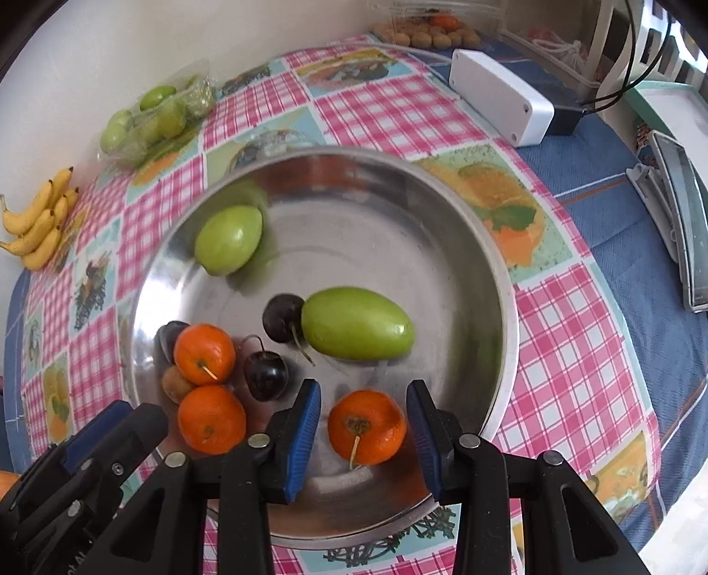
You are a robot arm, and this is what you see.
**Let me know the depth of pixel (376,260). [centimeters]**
17.2 cm.

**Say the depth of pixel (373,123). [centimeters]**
22.0 cm.

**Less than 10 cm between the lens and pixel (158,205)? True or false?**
False.

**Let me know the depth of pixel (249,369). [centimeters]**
13.8 cm.

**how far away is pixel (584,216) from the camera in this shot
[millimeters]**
162 mm.

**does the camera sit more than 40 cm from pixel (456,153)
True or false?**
False.

